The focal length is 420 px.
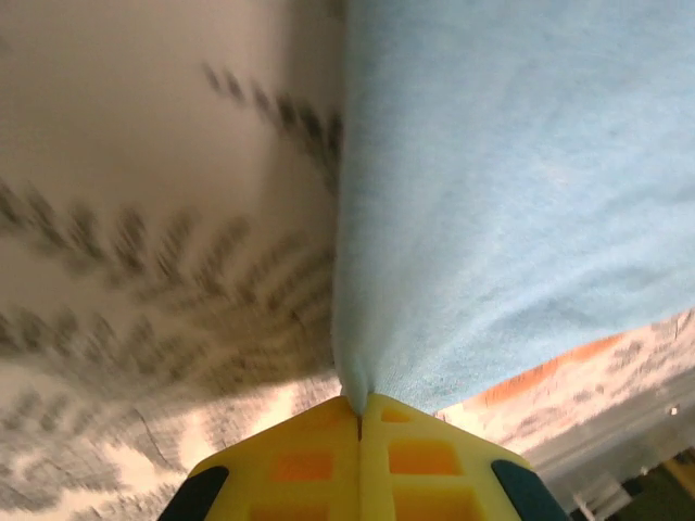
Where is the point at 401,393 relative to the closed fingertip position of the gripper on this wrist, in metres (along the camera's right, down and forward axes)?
(0.011, 0.000, 0.016)

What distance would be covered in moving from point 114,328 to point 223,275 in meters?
0.019

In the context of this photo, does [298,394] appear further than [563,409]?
No

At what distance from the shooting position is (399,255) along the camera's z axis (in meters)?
0.079

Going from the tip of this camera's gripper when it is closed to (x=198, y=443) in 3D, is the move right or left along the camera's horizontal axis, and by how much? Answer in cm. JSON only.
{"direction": "left", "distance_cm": 3.8}

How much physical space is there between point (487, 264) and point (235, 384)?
2.34 inches

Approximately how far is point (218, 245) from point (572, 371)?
0.173 meters

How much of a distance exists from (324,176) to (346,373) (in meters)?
0.047

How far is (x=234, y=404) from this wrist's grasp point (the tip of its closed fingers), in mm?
28

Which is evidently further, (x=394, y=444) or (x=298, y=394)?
(x=298, y=394)

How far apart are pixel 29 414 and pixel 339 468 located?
0.054 metres

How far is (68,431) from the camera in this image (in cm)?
7.8

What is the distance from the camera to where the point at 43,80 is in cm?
4.2

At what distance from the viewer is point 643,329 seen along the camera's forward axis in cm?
18.2

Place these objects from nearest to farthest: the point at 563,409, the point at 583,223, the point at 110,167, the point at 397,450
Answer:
the point at 110,167
the point at 397,450
the point at 583,223
the point at 563,409

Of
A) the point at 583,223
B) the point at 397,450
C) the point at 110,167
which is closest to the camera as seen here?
the point at 110,167

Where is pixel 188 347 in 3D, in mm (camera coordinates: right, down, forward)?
(-29, 16, 76)

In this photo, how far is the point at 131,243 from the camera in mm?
57

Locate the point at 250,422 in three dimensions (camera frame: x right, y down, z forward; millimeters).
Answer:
(-24, 39, 102)

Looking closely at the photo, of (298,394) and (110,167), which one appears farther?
(298,394)

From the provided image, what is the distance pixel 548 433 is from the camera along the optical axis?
0.245m

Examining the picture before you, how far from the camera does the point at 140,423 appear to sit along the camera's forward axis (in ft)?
0.278

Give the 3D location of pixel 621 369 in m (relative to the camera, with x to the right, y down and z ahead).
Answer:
(0.138, 0.055, 0.213)

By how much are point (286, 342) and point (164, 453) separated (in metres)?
0.041

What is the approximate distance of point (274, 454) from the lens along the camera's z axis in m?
0.068

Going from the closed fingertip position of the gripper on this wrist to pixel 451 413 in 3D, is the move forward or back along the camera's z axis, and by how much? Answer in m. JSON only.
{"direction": "forward", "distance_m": 0.060}

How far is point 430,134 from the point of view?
0.063 meters
